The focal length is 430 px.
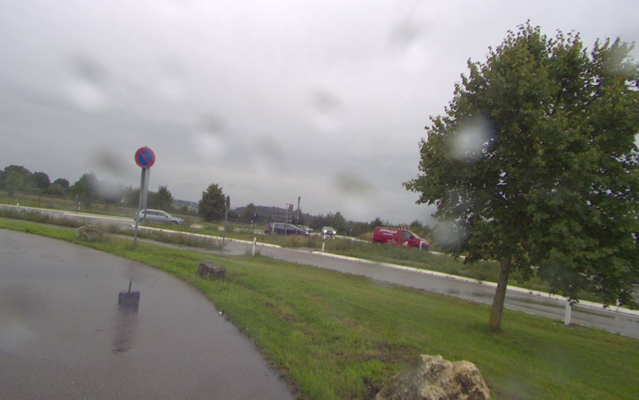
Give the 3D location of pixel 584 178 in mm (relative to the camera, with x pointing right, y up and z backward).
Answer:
(4223, 319, -7370)

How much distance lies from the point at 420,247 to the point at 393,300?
2152 centimetres

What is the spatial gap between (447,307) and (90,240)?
418 inches

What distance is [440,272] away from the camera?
2432 cm

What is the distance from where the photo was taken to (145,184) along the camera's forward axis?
39.7 feet

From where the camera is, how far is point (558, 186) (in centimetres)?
855

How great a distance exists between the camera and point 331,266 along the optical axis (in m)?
21.7

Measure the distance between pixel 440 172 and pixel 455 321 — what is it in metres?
3.15

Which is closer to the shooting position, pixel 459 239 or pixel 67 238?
pixel 459 239

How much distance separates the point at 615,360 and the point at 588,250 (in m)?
2.17

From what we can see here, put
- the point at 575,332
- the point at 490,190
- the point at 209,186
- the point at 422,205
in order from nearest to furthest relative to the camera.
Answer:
the point at 490,190
the point at 422,205
the point at 575,332
the point at 209,186

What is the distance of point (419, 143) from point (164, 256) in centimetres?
678

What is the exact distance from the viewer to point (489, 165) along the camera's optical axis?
8.12 meters

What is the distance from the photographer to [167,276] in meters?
8.42

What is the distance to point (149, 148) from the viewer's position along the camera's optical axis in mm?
12167

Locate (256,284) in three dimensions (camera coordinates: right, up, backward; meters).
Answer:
(-1.23, -1.56, -8.24)

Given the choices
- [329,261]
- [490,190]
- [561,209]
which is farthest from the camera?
[329,261]

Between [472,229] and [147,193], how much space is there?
8662mm

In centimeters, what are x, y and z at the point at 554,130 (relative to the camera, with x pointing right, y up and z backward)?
(362, 103, -710)

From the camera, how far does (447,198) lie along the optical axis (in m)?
8.86

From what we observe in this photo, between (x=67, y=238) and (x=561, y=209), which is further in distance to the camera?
(x=67, y=238)

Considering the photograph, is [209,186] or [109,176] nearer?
[109,176]

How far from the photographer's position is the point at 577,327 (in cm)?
1245
